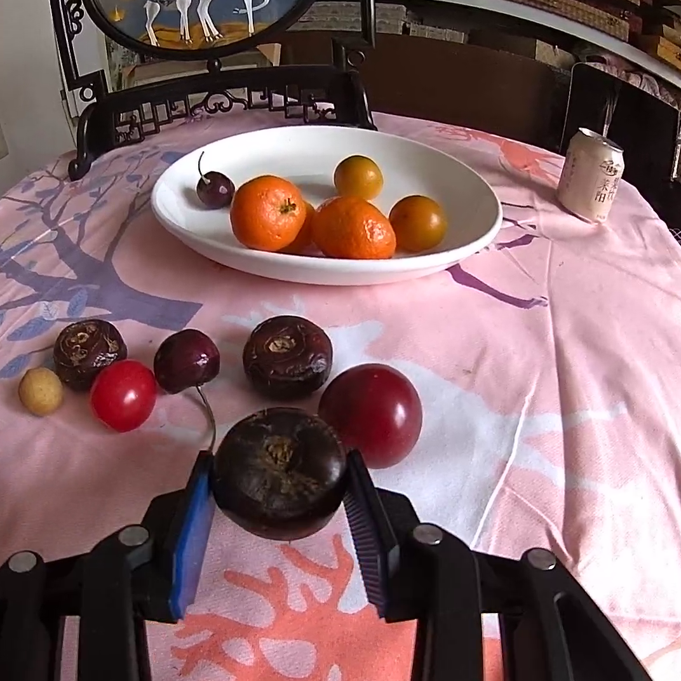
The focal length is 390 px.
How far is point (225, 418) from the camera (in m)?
0.168
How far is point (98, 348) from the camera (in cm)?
17.7
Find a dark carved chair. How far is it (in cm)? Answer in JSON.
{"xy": [223, 102], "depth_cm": 42.7}
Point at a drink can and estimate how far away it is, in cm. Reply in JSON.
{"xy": [593, 174], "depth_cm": 25.4}
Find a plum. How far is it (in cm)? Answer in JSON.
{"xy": [371, 415], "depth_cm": 13.2}
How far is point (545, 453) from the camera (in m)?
0.142
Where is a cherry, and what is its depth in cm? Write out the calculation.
Location: (187, 361)
Opposite edges: (153, 370), (218, 349)
Span in pixels = sqrt((218 - 153)**2 + (370 - 349)**2) = 68 px
Physical span ~ 3.1 cm
Depth = focal length * physical span / span in pixels = 390 * 3.1 / 68 = 17.8 cm
